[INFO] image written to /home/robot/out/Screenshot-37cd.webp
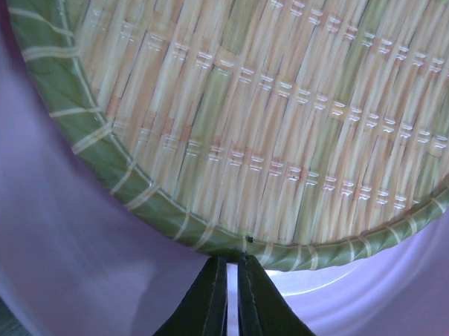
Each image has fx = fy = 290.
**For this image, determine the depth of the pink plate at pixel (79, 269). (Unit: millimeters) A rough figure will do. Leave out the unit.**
82

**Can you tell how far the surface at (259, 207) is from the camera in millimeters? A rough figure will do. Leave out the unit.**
94

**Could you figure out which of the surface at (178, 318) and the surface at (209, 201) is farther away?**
surface at (209, 201)

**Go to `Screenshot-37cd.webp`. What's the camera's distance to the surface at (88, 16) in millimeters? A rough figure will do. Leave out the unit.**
78

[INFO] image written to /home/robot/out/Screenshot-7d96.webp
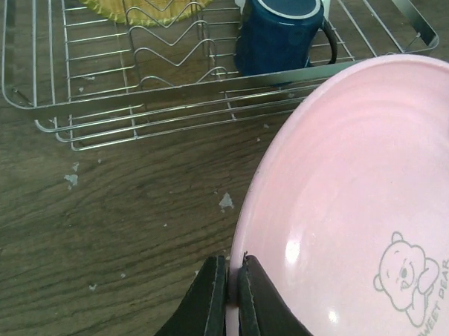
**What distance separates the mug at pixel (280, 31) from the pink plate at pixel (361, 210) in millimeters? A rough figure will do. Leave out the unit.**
216

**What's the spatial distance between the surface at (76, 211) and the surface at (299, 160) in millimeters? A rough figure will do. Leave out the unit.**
253

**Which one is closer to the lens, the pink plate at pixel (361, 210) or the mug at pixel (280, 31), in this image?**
pink plate

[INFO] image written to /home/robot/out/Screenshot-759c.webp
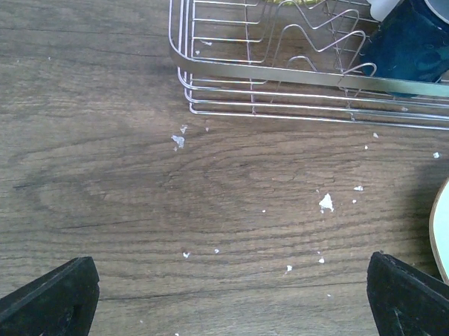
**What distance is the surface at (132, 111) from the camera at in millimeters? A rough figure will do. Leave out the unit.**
306

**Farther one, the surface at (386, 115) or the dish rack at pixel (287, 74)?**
surface at (386, 115)

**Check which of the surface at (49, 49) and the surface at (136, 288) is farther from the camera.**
surface at (49, 49)

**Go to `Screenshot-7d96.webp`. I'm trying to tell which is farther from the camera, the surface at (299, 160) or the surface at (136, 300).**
surface at (136, 300)

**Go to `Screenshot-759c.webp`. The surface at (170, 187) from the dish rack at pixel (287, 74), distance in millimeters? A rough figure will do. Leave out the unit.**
146

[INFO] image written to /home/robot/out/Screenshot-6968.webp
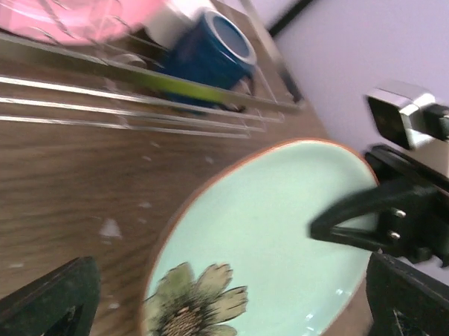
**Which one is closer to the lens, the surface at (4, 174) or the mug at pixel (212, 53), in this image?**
surface at (4, 174)

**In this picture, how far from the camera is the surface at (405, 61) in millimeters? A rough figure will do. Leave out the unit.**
650

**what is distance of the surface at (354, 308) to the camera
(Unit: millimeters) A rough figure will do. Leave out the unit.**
424

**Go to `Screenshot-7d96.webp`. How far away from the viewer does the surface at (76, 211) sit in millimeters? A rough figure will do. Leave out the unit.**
293

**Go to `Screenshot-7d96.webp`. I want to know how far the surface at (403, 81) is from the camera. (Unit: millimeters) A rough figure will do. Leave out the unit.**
130

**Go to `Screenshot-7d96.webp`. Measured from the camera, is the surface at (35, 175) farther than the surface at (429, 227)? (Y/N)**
Y

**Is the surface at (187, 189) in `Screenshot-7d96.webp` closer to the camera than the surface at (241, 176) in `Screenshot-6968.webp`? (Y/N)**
N

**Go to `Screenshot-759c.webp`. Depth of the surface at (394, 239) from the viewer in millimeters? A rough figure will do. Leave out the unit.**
290

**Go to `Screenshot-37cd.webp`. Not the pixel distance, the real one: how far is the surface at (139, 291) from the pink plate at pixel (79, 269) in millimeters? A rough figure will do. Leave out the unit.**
19

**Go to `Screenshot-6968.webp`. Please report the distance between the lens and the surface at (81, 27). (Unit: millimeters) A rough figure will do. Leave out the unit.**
277

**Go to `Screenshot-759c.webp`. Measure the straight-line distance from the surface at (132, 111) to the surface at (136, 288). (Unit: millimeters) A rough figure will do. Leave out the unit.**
174

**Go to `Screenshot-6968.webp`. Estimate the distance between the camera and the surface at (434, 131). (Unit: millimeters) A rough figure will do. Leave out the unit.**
190

